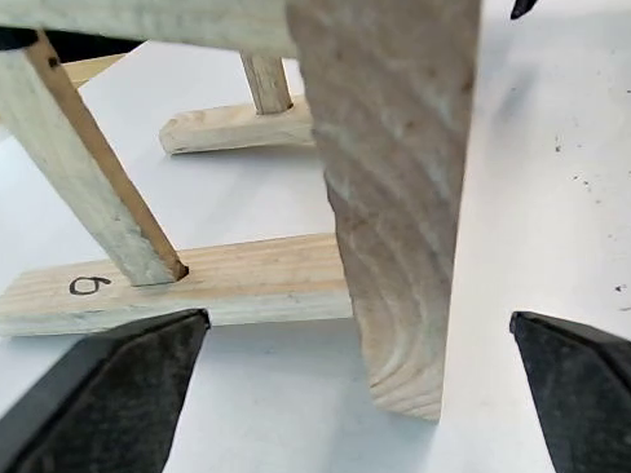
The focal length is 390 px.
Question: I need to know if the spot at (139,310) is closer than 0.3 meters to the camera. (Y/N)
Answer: Y

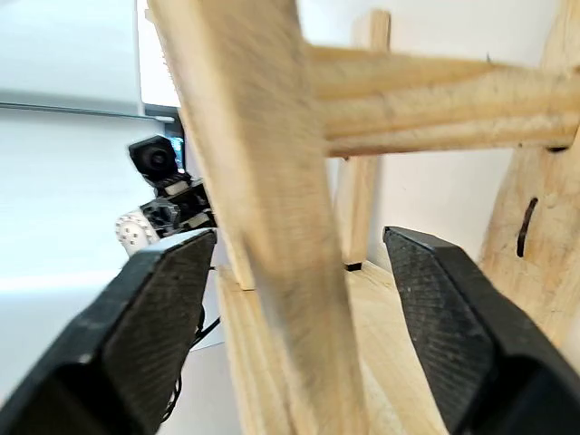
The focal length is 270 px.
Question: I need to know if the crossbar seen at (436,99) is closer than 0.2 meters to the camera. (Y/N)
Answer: Y

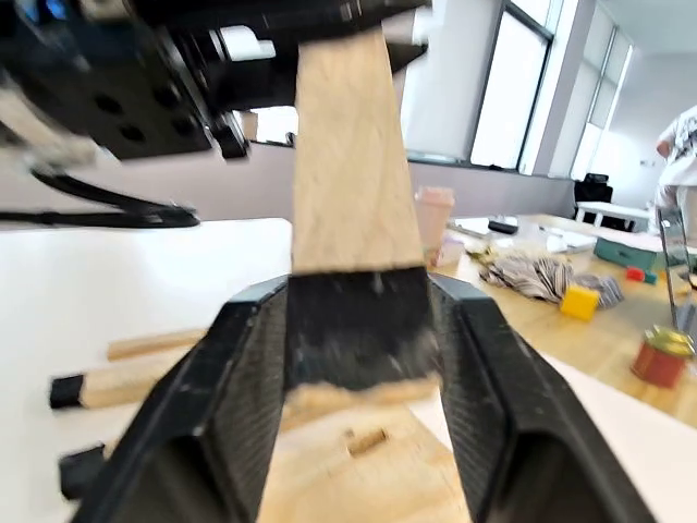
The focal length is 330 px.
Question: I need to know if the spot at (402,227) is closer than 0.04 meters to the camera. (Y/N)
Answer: N

